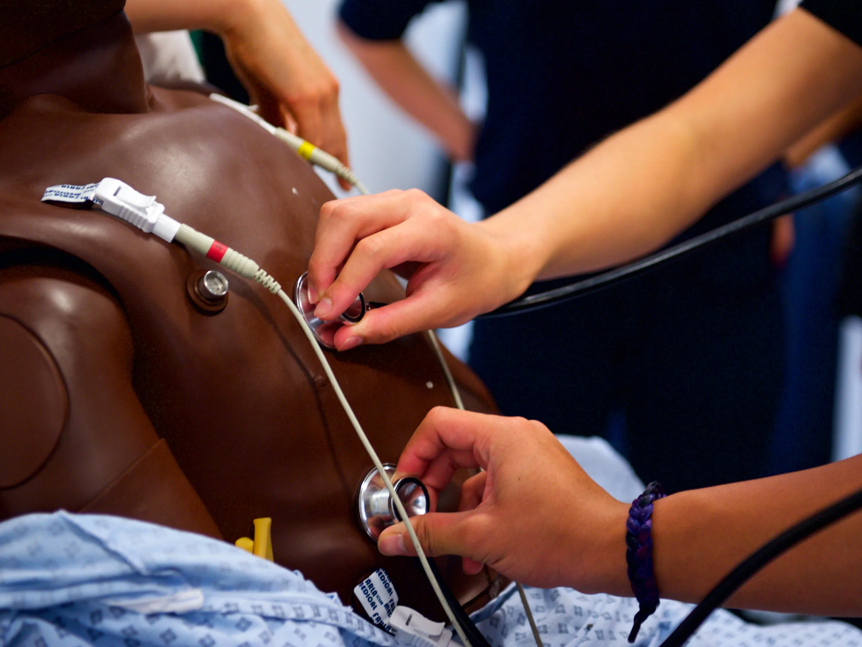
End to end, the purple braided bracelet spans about 0.09 meters.
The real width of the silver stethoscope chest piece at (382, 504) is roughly 0.04 meters.
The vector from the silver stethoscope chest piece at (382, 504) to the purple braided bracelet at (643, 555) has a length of 0.16 meters.
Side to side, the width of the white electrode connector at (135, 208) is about 0.02 meters.
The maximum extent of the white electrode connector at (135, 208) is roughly 0.05 meters.
